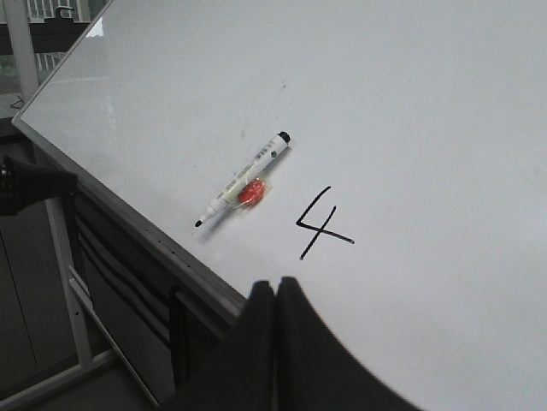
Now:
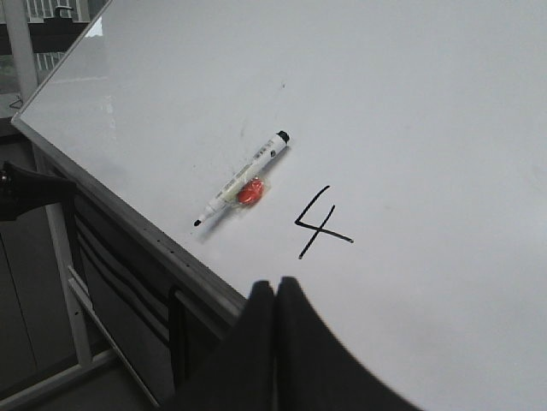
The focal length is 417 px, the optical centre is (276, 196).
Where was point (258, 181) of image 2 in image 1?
[259, 182]
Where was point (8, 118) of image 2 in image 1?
[9, 118]
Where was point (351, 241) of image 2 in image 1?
[352, 242]
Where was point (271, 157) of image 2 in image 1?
[272, 158]
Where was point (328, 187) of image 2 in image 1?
[329, 187]
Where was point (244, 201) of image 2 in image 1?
[245, 202]
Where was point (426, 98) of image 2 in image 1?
[427, 99]
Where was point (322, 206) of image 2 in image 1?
[323, 207]
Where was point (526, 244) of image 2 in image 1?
[527, 245]
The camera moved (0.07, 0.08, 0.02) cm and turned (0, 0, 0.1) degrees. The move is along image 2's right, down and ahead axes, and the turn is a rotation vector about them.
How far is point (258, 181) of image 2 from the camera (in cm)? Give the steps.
In image 1: (259, 182)
Lens distortion: small
Corrected for the turn = (259, 182) rotated by (0, 0, -0.1) degrees = (259, 182)
Parallax in x = 259 − 258 = 1 px, too small to triangulate
Depth by eye ≈ 43.4 cm
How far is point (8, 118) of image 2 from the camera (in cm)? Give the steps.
In image 1: (9, 118)
Lens distortion: small
Corrected for the turn = (9, 118) rotated by (0, 0, -0.1) degrees = (9, 118)
Parallax in x = 9 − 8 = 1 px, too small to triangulate
Depth by eye ≈ 95.3 cm
